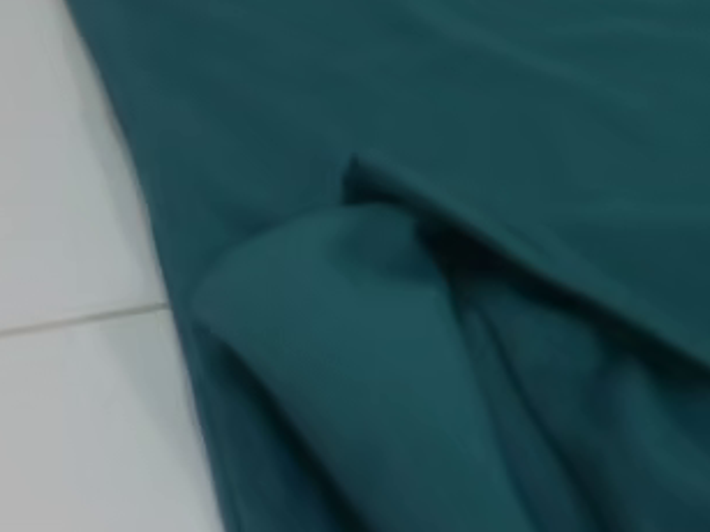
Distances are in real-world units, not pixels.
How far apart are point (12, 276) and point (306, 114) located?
92mm

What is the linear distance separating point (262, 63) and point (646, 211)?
120mm

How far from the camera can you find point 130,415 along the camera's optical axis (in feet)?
0.95

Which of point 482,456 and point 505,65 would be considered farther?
point 505,65

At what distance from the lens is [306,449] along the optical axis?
0.28 metres

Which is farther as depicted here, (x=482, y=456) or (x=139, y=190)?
(x=139, y=190)

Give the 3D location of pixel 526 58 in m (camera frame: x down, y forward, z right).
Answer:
(-0.060, 0.400, 0.049)

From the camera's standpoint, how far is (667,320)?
1.000 ft

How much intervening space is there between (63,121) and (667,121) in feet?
0.52

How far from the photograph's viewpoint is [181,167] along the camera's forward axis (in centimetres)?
35.3

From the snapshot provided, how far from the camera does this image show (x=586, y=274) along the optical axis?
0.32 m

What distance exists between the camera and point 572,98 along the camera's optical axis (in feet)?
1.26

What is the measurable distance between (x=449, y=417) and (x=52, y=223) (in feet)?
0.37

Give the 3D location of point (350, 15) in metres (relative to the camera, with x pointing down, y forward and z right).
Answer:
(-0.074, 0.417, -0.001)

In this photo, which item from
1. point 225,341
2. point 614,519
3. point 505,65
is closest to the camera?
point 614,519

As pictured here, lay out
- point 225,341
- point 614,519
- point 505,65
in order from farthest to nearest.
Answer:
point 505,65 → point 225,341 → point 614,519

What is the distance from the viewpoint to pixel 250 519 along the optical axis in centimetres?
26.7

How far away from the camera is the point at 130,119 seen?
370mm

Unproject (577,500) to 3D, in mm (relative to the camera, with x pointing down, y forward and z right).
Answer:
(45, 268, 42)

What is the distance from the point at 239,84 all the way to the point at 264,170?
4.1cm

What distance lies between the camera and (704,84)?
0.39 meters

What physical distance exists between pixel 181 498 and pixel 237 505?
0.01m
